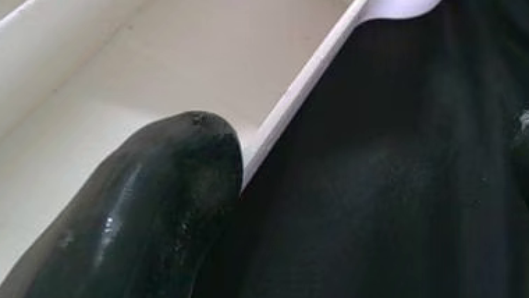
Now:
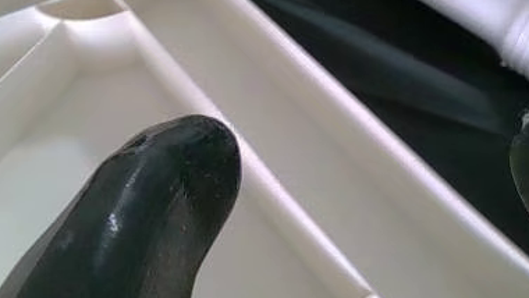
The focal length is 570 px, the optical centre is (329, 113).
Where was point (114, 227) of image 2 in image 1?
on the gripper
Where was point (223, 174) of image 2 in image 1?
on the gripper
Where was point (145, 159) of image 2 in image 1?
on the gripper
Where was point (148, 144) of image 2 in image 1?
on the gripper
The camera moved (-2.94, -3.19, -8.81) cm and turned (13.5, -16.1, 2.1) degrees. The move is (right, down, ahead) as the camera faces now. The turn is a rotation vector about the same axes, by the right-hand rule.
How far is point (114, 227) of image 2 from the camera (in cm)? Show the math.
In image 1: it moves with the camera, so can't triangulate
Depth by eye ≈ 6.2 cm
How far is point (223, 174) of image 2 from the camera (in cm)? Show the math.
In image 1: it moves with the camera, so can't triangulate
Depth by eye ≈ 9.4 cm
